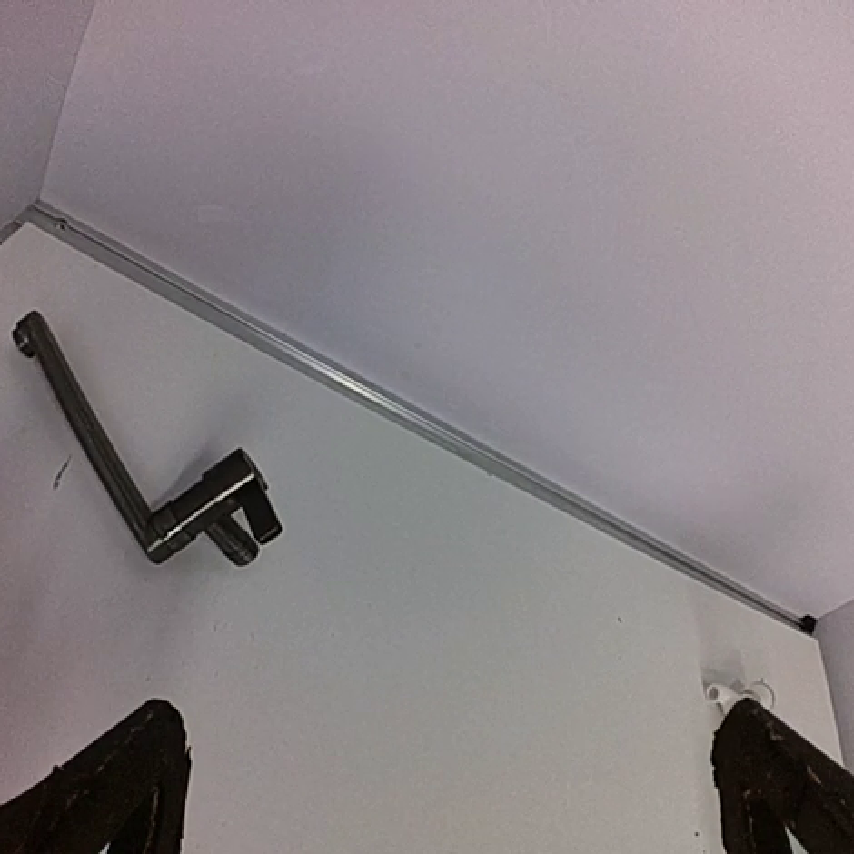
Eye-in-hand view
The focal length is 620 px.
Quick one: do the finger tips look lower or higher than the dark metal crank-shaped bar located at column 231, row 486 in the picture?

lower

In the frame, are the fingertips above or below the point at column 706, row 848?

above

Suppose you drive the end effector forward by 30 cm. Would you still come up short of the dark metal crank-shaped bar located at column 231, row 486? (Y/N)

N

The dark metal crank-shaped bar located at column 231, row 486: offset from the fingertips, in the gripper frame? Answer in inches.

5.1 in to the left, 3.5 in down and 9.0 in forward

